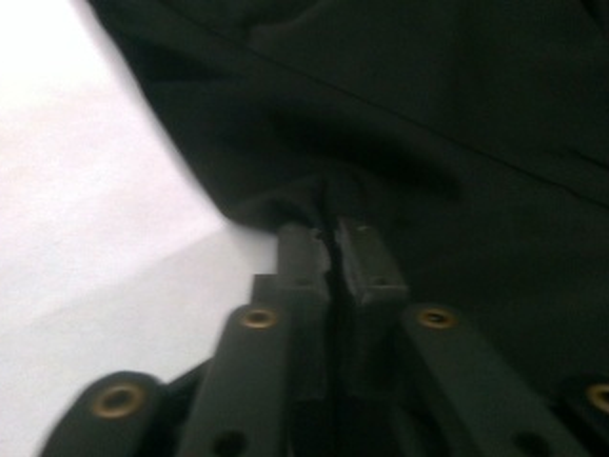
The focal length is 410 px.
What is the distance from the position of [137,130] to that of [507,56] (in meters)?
0.155

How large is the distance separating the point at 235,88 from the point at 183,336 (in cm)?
6.8

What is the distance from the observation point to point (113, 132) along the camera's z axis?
11.5 cm

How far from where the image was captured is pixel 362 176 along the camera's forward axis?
123 millimetres

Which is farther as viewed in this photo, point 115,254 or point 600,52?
point 600,52

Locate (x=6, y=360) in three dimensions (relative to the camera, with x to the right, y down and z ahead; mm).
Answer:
(-67, 30, 88)

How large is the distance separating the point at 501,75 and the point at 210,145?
0.133 m

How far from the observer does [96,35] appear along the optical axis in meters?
0.125

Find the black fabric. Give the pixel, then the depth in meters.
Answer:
(451, 143), 0.143 meters

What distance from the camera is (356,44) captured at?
150 mm

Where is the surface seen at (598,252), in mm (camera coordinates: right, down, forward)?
(94, 8, 137)

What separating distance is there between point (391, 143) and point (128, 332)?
9.1 cm

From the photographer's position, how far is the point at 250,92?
0.116m

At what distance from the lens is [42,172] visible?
106 millimetres

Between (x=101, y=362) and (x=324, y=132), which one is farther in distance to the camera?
(x=324, y=132)

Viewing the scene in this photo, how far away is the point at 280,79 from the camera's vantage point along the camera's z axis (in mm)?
125

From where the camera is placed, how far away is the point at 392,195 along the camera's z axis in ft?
0.403

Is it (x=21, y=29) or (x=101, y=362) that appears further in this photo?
(x=21, y=29)
